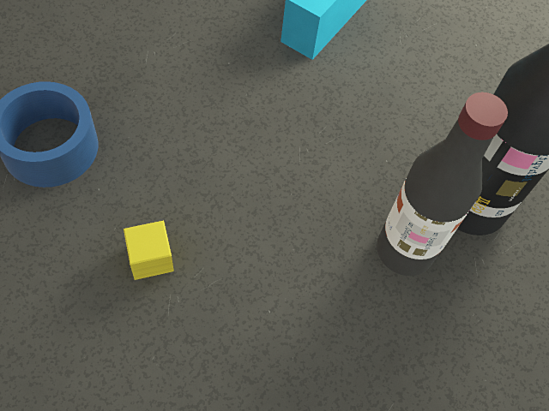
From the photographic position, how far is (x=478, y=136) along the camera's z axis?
18.49 inches

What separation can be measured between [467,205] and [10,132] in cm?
45.9

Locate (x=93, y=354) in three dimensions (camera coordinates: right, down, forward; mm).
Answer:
(-162, 134, 592)

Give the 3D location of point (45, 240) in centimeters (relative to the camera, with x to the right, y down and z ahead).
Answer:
(-22.3, 3.4, 64.2)

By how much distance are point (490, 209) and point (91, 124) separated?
0.401 meters

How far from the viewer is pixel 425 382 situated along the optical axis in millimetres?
601

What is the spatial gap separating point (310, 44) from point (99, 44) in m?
0.247

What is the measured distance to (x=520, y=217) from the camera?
0.695 metres

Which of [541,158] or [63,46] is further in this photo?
[63,46]

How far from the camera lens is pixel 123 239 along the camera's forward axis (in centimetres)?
64.9

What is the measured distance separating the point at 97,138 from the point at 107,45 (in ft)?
0.434

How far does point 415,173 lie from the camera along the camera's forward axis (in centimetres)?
53.9

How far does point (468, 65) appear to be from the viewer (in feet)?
2.602

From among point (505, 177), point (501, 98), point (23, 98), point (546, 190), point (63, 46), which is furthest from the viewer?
point (63, 46)

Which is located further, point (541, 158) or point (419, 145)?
point (419, 145)

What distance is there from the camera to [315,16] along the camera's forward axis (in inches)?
28.47

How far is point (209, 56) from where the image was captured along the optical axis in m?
0.771

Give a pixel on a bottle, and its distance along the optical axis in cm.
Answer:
(440, 189), 52.2 cm
